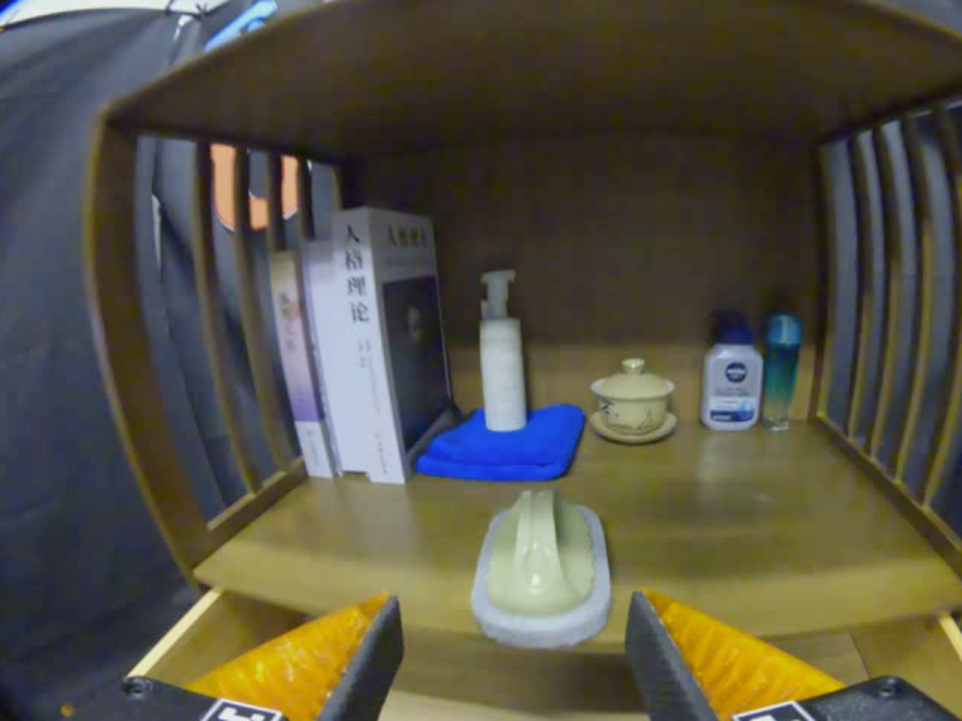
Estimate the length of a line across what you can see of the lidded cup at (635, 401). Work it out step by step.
Actual span ≈ 7.6 cm
Opposite edges: (594, 397), (672, 405)
Apparent span = √((672 - 594)² + (405 - 397)²) = 78 px
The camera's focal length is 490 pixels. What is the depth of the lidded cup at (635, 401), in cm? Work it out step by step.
Depth = focal length · actual span / apparent span = 490 · 7.6 / 78 = 47.7 cm
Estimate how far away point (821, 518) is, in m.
0.303
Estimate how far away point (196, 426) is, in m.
1.085
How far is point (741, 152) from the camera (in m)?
0.406
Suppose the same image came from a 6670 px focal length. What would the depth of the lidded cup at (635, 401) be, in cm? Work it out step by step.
Depth = focal length · actual span / apparent span = 6670 · 7.6 / 78 = 649.9 cm
